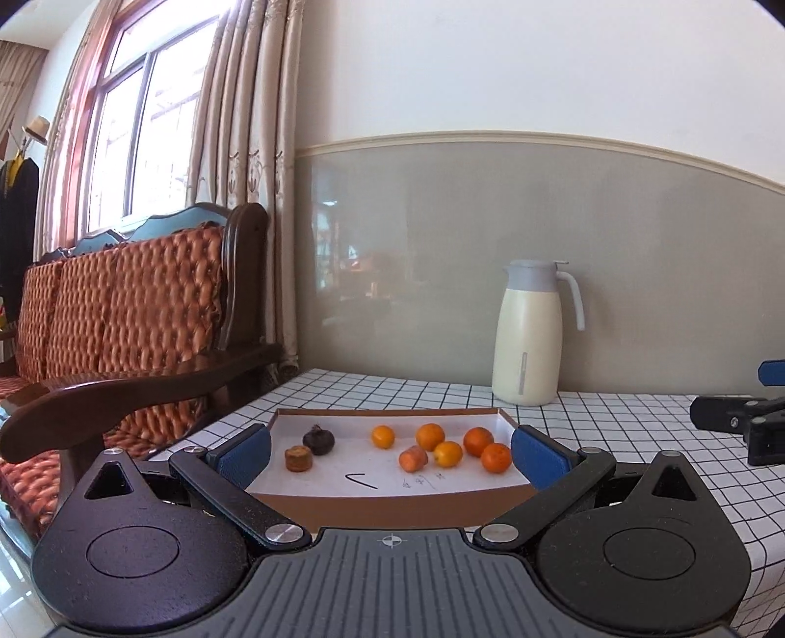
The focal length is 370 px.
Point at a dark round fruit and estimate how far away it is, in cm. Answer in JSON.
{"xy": [318, 439], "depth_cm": 47.1}
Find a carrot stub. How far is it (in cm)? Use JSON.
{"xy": [413, 458], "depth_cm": 43.8}
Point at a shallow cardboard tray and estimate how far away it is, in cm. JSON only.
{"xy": [383, 511], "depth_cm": 31.6}
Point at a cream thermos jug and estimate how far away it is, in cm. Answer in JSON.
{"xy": [528, 333], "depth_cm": 64.2}
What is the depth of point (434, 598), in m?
0.045
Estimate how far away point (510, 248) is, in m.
0.762
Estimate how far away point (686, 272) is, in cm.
64.2
